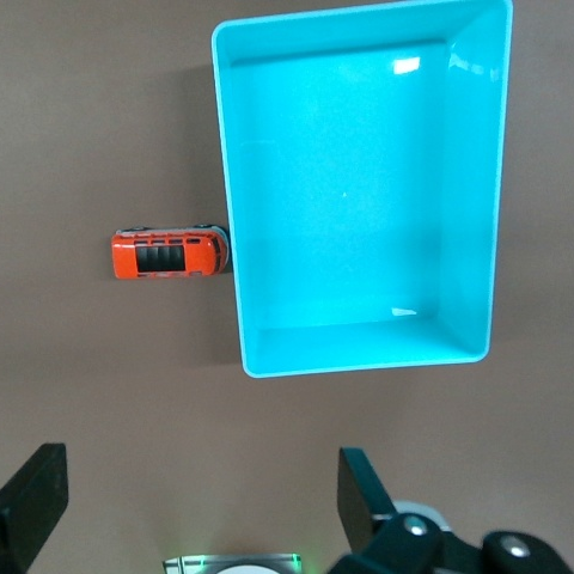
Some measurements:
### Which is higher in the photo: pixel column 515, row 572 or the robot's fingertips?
the robot's fingertips

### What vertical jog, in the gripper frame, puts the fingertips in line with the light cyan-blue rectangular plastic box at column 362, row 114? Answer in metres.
0.204 up

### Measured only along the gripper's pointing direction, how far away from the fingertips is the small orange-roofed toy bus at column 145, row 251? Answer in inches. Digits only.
12.7

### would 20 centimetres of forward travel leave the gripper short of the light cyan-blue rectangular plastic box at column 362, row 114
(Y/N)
Y

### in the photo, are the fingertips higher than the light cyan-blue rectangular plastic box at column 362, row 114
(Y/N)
N

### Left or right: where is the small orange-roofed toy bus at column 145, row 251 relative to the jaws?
left

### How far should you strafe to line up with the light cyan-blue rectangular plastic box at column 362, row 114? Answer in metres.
0.146 right

